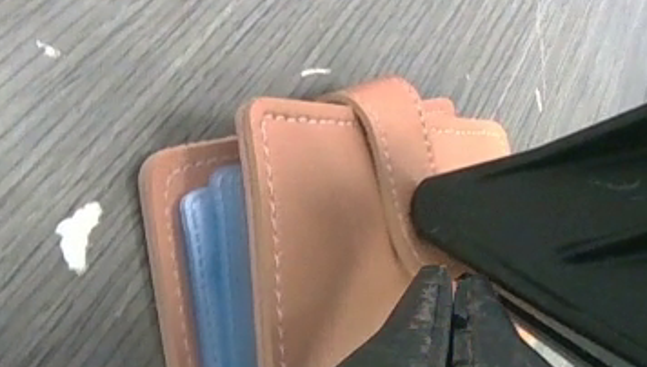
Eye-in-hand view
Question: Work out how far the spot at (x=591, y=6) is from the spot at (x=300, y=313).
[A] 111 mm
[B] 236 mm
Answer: [B] 236 mm

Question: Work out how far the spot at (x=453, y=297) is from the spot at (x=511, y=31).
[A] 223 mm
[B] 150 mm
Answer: [B] 150 mm

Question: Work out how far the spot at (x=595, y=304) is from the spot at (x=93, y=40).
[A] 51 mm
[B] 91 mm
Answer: [B] 91 mm

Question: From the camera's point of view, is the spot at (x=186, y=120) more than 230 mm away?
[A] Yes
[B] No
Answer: [B] No

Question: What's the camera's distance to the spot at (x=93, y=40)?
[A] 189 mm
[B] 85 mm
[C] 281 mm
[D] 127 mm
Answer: [D] 127 mm

